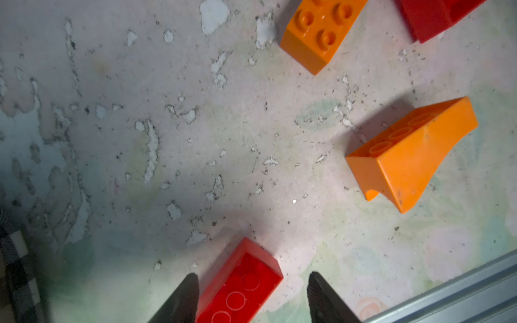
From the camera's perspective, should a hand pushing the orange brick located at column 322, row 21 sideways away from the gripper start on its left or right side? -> left
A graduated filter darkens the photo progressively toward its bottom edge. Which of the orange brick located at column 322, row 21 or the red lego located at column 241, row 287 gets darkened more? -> the red lego
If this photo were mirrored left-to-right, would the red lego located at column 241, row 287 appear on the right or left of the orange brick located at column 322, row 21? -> right
